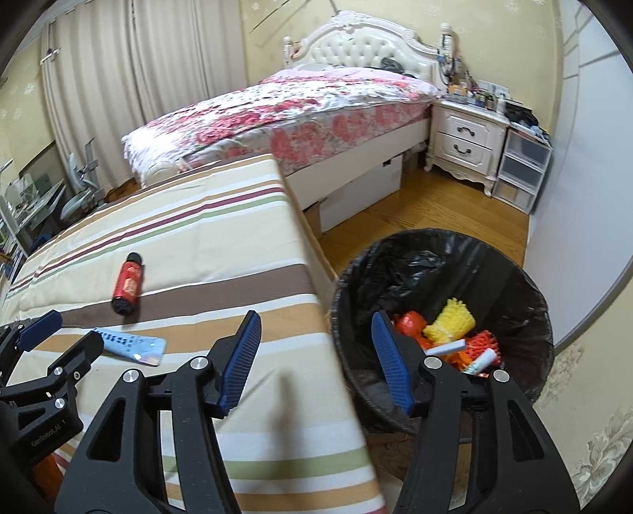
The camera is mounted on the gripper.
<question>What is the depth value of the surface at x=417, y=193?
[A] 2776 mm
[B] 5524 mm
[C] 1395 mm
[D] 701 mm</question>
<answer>[C]</answer>
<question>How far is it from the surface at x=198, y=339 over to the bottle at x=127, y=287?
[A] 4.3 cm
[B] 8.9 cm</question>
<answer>[B]</answer>
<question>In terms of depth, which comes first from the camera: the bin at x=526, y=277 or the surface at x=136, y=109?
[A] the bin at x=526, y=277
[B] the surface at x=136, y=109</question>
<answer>[A]</answer>
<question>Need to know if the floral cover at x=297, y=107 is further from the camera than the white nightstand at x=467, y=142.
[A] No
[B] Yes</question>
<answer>[A]</answer>
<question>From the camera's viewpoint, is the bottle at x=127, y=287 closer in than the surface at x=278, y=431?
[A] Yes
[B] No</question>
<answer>[B]</answer>
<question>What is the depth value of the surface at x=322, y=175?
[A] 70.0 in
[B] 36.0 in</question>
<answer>[B]</answer>
